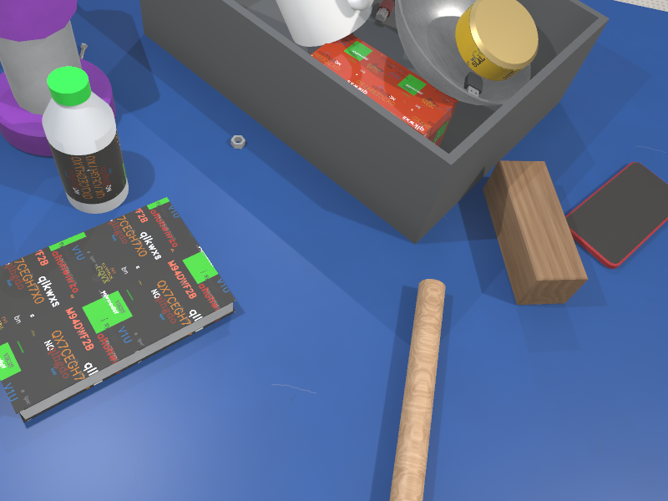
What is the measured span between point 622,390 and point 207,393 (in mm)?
366

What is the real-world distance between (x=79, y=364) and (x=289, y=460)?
17.8cm

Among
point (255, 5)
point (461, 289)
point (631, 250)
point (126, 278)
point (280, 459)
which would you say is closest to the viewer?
point (280, 459)

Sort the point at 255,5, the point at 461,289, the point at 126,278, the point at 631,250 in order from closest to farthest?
the point at 126,278, the point at 461,289, the point at 631,250, the point at 255,5

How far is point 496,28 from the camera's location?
639 millimetres

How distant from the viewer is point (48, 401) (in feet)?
1.567

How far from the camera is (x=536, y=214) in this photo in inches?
23.56

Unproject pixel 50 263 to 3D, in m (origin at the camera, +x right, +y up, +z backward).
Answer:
(-0.238, -0.011, -0.528)

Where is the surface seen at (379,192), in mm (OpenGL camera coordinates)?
(44, 56, -608)

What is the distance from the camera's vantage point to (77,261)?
533mm

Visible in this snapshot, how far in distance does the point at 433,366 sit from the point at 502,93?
0.313 meters

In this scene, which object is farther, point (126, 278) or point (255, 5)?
point (255, 5)

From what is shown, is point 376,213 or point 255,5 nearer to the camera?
point 376,213

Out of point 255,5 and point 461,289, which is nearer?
point 461,289

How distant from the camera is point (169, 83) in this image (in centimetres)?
69.0

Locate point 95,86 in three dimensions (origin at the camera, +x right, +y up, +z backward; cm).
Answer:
(-23.7, 16.3, -62.5)

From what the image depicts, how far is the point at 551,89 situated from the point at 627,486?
39.3 cm

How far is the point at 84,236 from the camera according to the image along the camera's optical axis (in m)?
0.547

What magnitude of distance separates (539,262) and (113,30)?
21.04 inches

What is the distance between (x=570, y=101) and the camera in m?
0.770

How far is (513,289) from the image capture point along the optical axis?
1.977 ft

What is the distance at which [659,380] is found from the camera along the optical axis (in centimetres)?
57.7

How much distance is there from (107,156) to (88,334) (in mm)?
151
